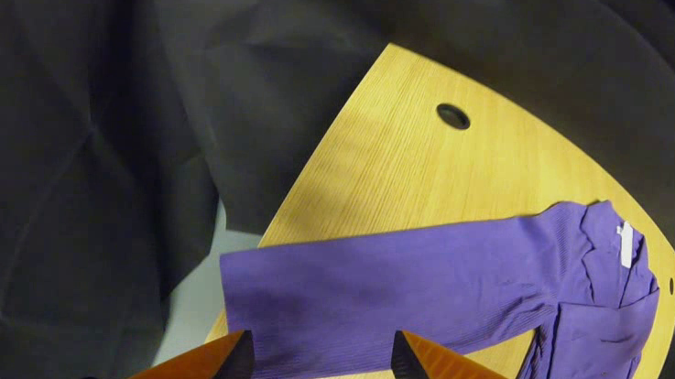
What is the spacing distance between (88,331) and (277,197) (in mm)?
634

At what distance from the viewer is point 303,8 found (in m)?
0.43

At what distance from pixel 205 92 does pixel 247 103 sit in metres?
0.10

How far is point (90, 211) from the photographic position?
0.34 meters

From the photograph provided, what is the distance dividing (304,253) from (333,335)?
0.09 metres

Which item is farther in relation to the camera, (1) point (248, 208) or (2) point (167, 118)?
(1) point (248, 208)

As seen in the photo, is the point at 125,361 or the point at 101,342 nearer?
the point at 101,342

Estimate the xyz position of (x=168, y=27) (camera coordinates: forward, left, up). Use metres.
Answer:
(0.417, 0.315, 0.377)

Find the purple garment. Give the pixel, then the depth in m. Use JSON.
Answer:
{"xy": [432, 289], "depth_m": 0.254}

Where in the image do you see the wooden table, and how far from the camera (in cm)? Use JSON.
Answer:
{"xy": [414, 161], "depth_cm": 33.2}

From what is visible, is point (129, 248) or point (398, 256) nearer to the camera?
point (398, 256)

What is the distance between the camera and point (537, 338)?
251mm

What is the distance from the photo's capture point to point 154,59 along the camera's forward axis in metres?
0.46

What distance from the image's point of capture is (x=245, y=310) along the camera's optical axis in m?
0.21

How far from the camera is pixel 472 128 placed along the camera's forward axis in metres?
0.39

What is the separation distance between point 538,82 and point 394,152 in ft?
1.13

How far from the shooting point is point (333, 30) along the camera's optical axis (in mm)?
465

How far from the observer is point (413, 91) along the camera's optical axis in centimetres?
40.5

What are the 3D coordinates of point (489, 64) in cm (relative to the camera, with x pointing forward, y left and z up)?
(42.4, -26.7, 25.8)
